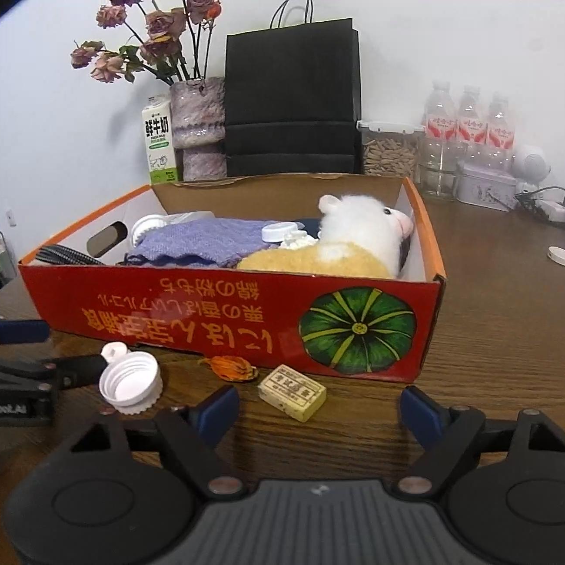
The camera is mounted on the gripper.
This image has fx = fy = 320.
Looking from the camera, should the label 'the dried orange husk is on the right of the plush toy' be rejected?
yes
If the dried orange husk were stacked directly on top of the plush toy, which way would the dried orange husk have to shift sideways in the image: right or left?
right
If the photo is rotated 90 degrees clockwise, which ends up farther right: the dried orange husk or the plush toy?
the plush toy
